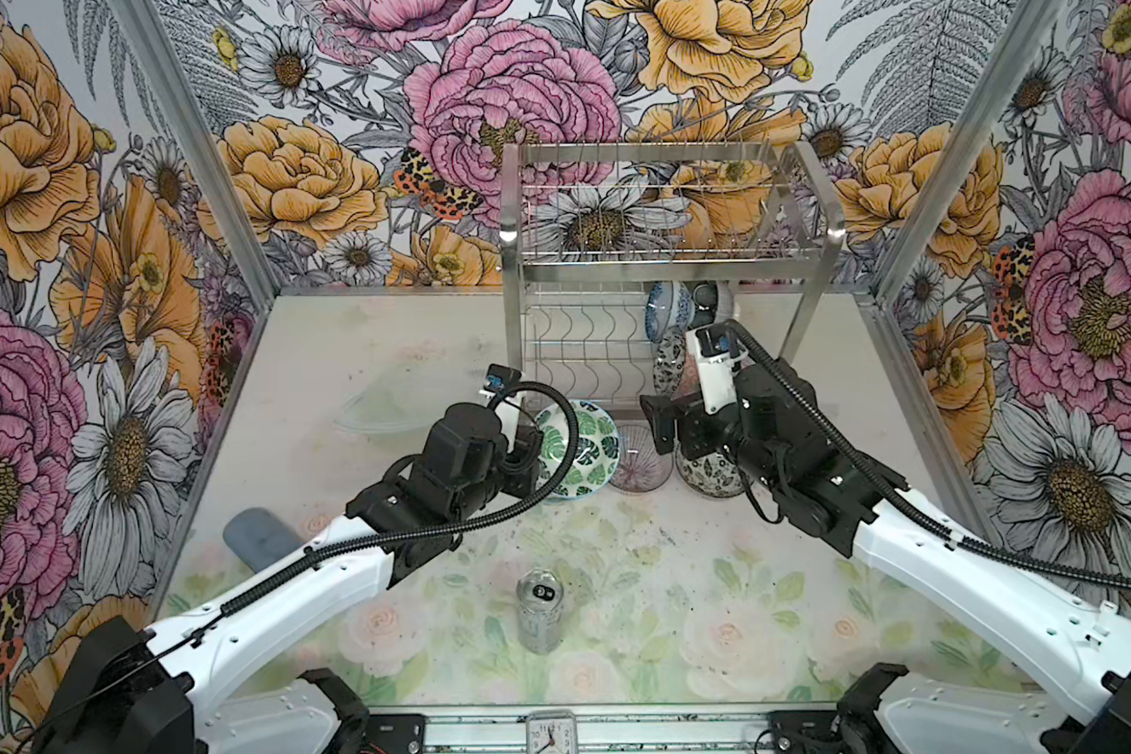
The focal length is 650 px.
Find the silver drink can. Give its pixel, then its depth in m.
(540, 592), 0.728 m
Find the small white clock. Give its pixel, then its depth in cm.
(551, 738), 74.3 cm
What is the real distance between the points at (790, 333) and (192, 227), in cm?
90.8
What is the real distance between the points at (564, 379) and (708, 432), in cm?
38.7
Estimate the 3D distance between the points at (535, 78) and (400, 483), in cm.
63.3
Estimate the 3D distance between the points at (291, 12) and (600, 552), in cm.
85.1
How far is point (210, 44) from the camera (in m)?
0.905
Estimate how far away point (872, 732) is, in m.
0.660
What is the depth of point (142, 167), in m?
0.887
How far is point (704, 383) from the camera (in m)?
0.688
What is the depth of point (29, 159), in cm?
69.5
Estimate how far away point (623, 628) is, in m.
0.846
